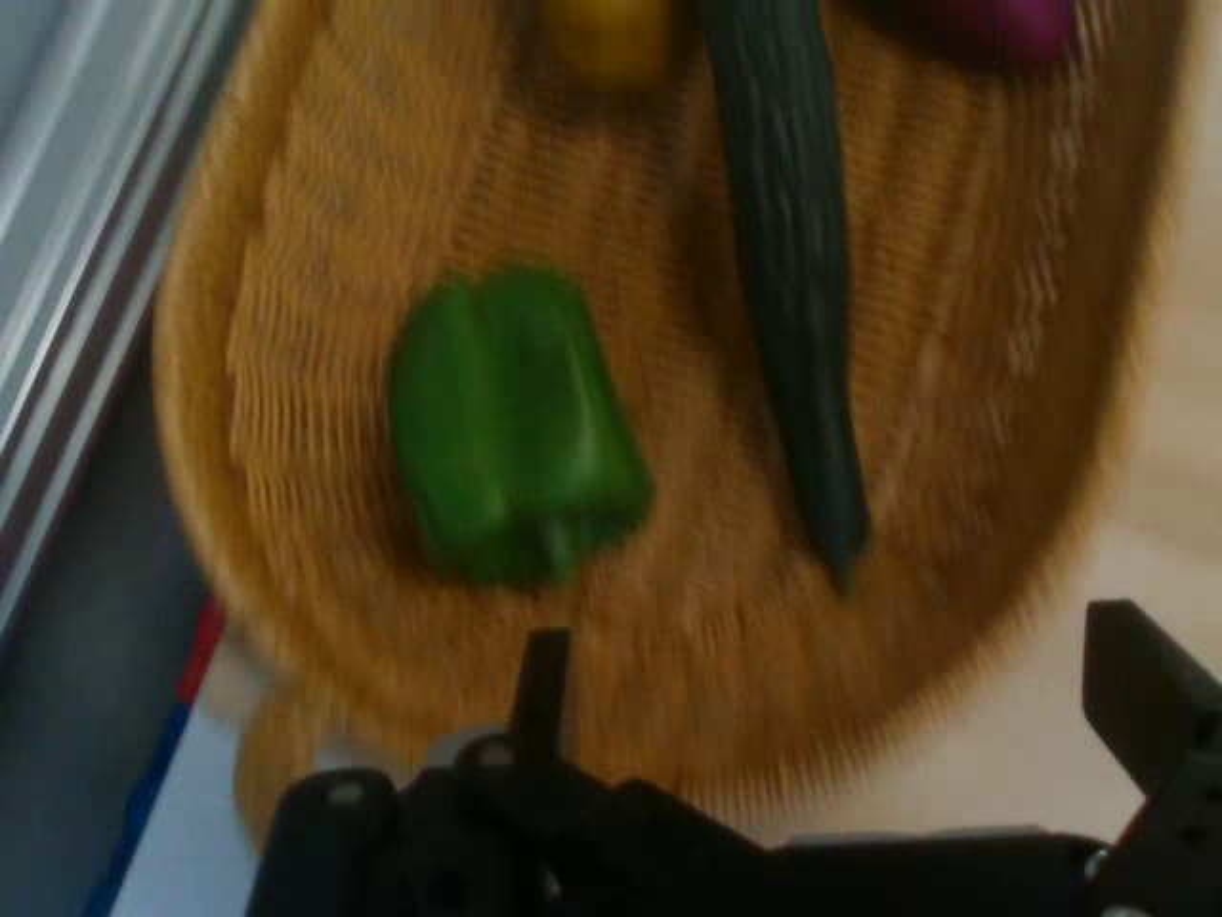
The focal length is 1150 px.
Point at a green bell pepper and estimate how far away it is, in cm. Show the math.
Location: (510, 447)
Edges: (456, 281), (561, 580)
Apparent size = √((561 - 456)² + (580 - 281)²) = 317 px
Actual size ≈ 9.3 cm
Distance = focal length · actual size / apparent size = 1150 · 9.3 / 317 = 33.7 cm
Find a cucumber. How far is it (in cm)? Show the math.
Location: (789, 268)
Edges: (749, 298), (851, 283)
Apparent size = √((851 - 749)² + (298 - 283)²) = 103 px
Actual size ≈ 2.9 cm
Distance = focal length · actual size / apparent size = 1150 · 2.9 / 103 = 32.4 cm
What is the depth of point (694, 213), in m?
0.377
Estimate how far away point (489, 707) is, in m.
0.330
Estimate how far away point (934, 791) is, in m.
0.331
